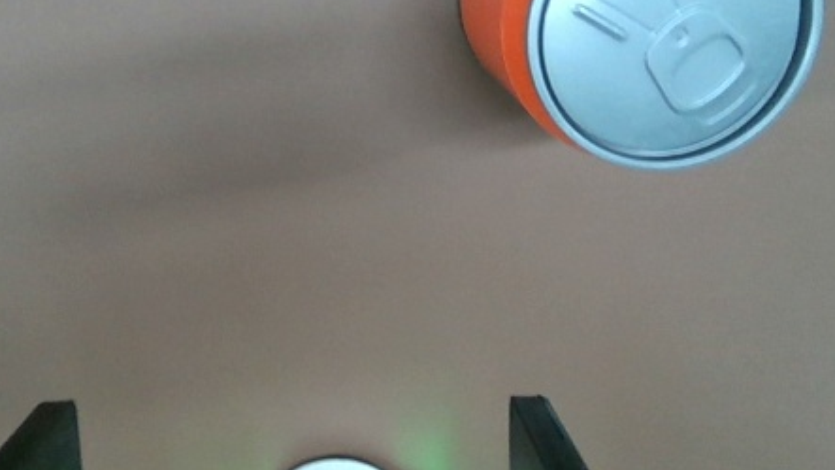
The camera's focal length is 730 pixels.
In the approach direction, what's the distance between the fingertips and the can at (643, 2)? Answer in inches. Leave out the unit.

9.9

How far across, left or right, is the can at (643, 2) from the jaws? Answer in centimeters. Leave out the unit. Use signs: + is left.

-17.9

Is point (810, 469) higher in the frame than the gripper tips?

no

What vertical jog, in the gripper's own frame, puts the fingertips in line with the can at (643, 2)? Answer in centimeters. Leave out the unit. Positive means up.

10.9

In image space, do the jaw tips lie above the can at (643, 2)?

no

